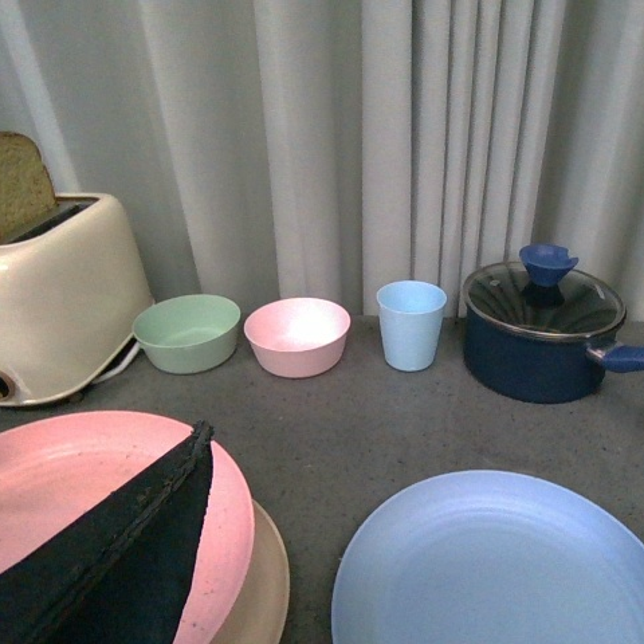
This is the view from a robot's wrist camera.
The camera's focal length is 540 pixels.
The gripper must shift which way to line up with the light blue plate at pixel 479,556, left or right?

Right

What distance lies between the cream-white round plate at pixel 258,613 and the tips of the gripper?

299 mm

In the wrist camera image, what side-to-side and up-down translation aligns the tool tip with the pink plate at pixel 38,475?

269 mm to the left, then 224 mm down

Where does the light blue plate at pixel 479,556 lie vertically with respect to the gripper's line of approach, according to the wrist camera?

271 mm down

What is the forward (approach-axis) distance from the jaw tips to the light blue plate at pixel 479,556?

179 mm

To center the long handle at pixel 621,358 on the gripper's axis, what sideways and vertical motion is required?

211 mm to the right, then 203 mm down

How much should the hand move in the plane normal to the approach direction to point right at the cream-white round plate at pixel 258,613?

89 mm to the left, then 256 mm down

